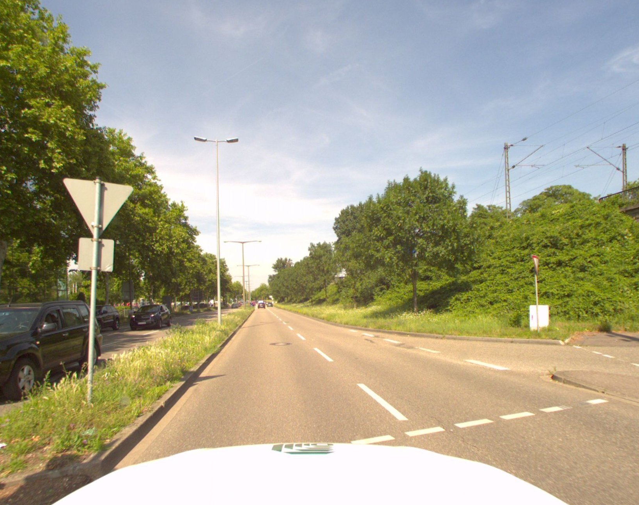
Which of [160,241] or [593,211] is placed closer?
[593,211]

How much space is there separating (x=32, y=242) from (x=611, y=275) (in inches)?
1250

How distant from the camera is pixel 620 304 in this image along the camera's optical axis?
15510 mm

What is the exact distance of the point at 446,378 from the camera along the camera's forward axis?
22.6 ft

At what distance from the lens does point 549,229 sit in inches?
937

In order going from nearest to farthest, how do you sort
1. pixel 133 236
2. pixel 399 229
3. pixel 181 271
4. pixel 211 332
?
pixel 211 332
pixel 399 229
pixel 133 236
pixel 181 271

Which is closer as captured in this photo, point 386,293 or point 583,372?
point 583,372

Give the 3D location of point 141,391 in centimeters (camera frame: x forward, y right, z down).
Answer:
(492, -248, 190)

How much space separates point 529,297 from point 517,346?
25.3ft

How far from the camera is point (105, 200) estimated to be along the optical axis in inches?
197

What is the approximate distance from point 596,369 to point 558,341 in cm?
621

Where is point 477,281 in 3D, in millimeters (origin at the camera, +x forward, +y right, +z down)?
(24087, 9722, 1862)

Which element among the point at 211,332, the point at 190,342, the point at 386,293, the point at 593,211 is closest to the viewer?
the point at 190,342

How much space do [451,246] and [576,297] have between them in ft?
18.8

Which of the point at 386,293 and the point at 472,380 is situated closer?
the point at 472,380

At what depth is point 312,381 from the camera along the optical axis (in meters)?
6.62

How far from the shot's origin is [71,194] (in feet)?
16.0

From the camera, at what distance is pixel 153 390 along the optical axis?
512 centimetres

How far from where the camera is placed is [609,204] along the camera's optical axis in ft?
81.5

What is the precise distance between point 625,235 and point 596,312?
743 cm

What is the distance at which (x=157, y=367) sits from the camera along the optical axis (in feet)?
22.4

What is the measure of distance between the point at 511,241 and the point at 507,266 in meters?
3.23

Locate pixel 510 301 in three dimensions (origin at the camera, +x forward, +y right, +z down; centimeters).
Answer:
(1819, 891, 235)
